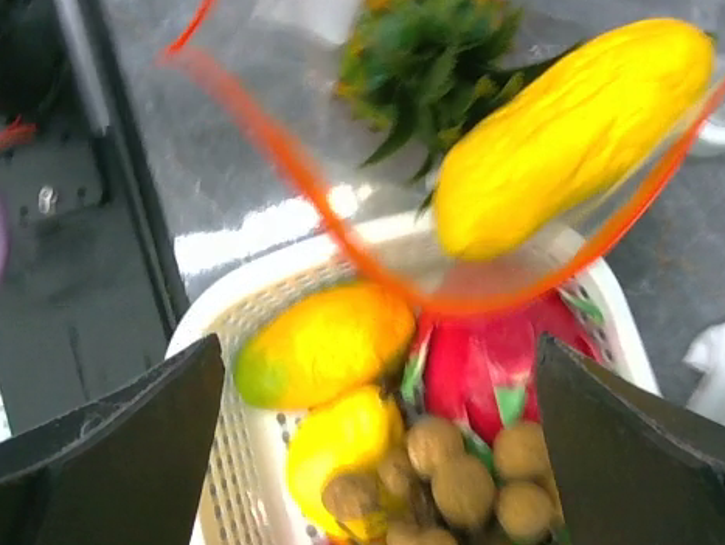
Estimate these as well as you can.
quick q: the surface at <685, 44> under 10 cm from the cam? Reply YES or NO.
NO
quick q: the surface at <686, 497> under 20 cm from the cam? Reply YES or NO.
YES
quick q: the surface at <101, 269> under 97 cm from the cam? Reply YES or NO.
YES
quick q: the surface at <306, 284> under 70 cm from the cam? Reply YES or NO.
YES
